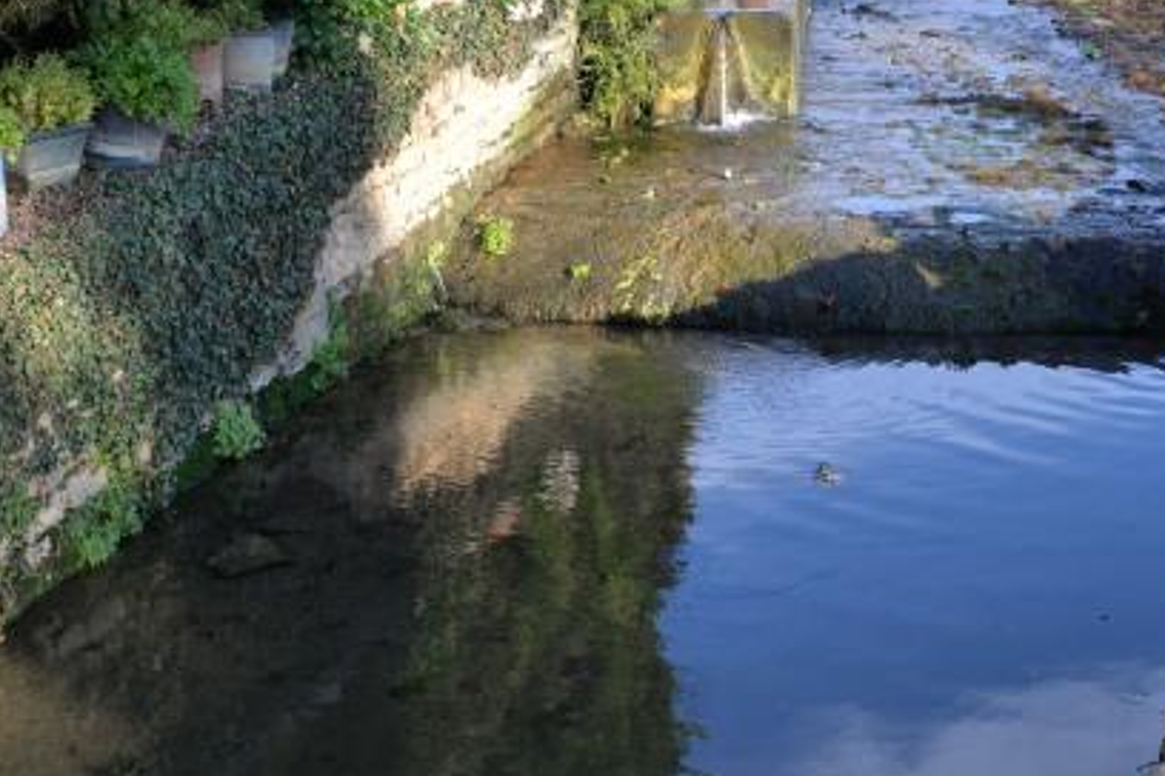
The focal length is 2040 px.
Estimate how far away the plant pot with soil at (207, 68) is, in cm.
1081.2
